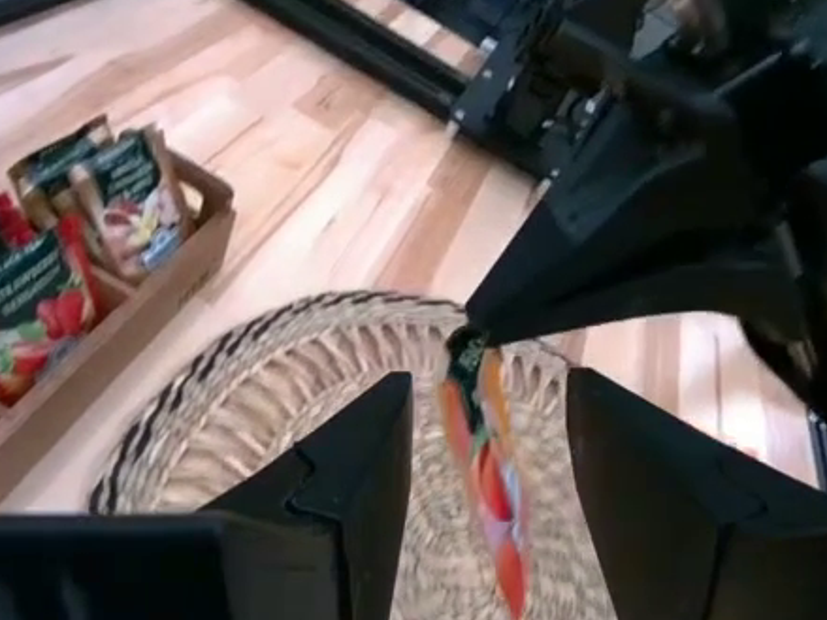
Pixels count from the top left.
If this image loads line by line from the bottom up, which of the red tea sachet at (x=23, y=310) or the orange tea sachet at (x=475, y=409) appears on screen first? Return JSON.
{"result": "the orange tea sachet"}
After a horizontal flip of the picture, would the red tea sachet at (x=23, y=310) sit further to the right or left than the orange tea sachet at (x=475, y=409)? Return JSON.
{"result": "right"}
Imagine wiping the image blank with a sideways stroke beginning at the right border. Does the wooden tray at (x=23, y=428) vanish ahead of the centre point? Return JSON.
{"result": "no"}
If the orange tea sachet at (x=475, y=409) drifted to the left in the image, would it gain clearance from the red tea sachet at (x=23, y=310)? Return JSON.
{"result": "no"}
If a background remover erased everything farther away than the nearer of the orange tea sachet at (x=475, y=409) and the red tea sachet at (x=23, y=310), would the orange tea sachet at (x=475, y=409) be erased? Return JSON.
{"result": "no"}
